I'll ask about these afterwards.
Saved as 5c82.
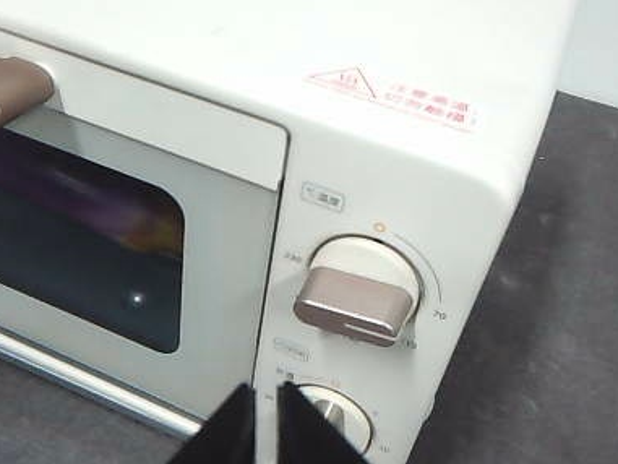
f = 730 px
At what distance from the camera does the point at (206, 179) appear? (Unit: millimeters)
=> 228 millimetres from the camera.
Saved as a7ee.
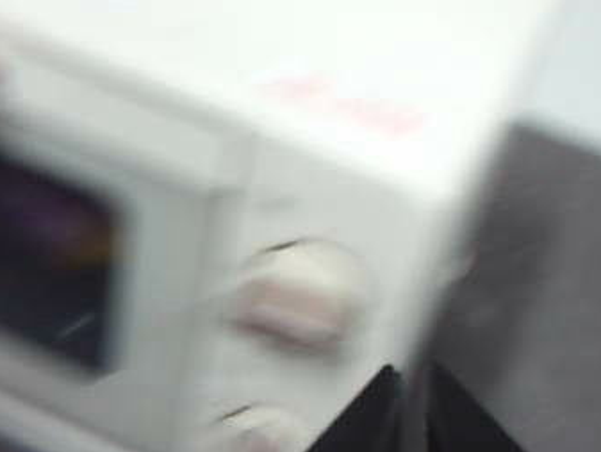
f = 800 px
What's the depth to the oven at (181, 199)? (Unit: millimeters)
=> Maybe 249 millimetres.
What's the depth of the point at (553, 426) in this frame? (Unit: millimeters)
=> Looks like 421 millimetres.
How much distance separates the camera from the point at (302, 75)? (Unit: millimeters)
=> Estimated at 244 millimetres.
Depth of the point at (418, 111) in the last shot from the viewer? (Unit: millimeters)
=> 241 millimetres.
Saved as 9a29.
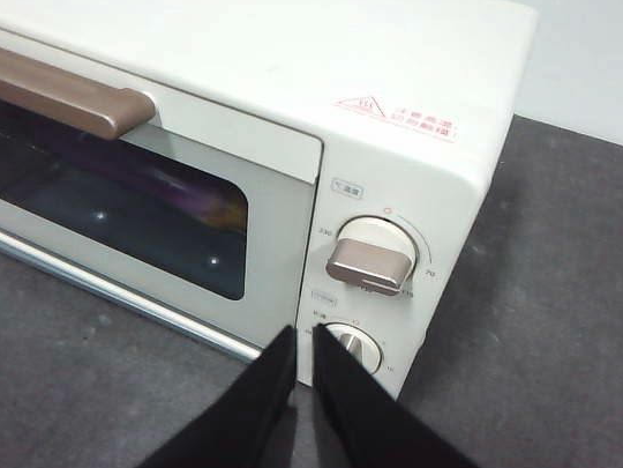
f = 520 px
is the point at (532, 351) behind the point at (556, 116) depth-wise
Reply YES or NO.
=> NO.
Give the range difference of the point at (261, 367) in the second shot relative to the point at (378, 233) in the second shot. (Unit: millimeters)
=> Depth difference is 47 millimetres.
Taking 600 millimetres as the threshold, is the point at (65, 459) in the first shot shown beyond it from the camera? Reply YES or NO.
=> NO.
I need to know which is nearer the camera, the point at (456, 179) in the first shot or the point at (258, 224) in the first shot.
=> The point at (456, 179) in the first shot is closer.
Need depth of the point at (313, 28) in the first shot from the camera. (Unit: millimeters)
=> Around 236 millimetres.
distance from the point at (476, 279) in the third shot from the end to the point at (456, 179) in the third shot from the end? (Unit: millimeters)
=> Just about 33 millimetres.
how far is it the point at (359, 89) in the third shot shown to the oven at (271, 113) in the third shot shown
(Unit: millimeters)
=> Close to 42 millimetres.
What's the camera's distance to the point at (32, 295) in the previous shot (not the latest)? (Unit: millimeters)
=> It's about 305 millimetres away.
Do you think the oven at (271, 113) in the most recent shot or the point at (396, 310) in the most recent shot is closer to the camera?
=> The oven at (271, 113) in the most recent shot is nearer the lens.
